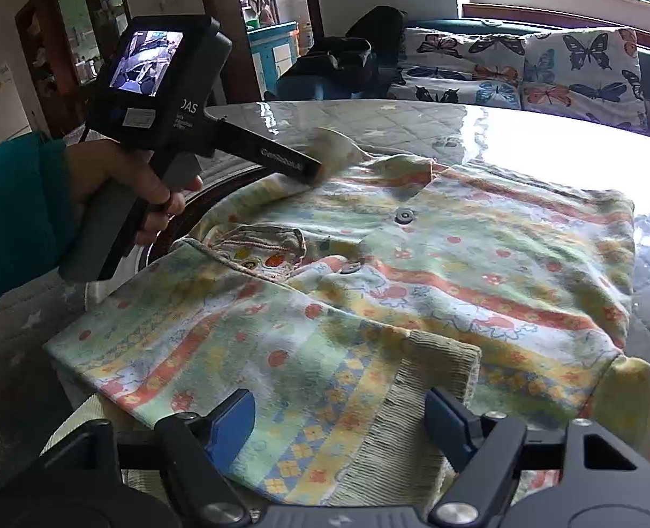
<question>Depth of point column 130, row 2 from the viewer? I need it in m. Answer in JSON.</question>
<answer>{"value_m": 2.372}</answer>
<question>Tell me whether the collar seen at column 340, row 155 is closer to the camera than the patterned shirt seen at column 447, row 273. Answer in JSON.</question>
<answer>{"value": false}</answer>
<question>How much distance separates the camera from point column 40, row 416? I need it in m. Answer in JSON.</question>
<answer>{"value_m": 0.188}</answer>
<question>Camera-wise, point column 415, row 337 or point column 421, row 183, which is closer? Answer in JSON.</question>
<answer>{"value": "point column 415, row 337"}</answer>
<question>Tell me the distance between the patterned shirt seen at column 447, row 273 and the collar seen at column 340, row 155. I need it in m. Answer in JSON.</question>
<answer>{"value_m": 0.183}</answer>
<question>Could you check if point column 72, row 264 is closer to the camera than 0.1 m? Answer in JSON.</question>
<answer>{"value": false}</answer>
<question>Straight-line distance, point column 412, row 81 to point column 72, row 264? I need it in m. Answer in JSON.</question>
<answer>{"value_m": 1.707}</answer>
